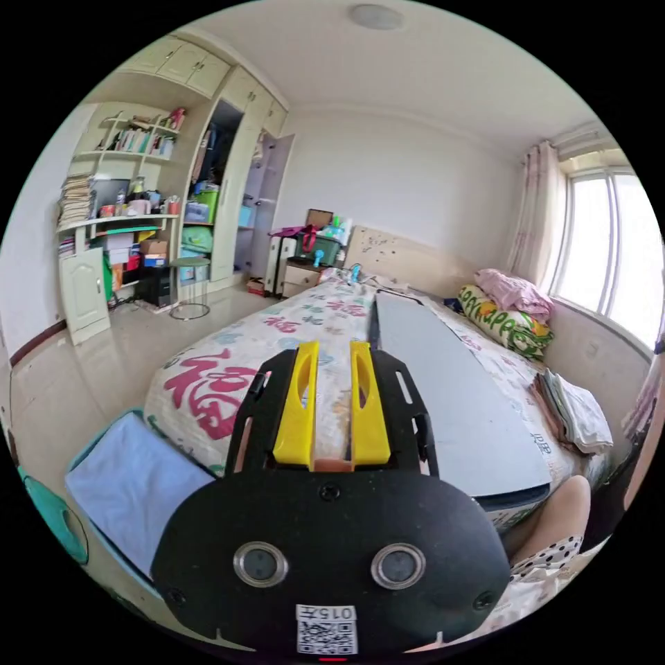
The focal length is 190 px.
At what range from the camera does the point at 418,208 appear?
245.1 centimetres

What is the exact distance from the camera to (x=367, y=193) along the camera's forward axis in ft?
8.340

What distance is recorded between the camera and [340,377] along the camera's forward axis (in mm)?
604

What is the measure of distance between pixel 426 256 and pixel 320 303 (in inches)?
90.49

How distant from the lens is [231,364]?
0.503m

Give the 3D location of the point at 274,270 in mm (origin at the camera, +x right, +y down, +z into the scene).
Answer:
(-912, -1046, 2788)

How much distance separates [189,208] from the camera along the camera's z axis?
1.801m

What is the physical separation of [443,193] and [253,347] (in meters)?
3.446

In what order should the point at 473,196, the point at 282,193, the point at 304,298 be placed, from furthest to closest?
1. the point at 282,193
2. the point at 473,196
3. the point at 304,298

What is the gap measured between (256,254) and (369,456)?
155.02 inches

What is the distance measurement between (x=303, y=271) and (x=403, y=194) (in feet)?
6.591

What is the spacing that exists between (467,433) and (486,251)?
3.271 meters

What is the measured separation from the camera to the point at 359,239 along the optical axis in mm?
2784

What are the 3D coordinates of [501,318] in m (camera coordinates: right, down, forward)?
(1.644, -0.205, 1.494)

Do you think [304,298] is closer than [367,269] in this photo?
Yes

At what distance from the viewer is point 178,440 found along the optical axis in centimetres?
36.2

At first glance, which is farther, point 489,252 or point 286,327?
point 489,252

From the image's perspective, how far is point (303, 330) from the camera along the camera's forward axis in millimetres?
836

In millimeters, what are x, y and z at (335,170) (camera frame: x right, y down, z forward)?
(21, -2745, 2471)

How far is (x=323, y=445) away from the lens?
0.379 m

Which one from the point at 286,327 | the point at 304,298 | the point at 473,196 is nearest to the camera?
the point at 286,327

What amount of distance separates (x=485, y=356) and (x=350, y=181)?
122.53 inches
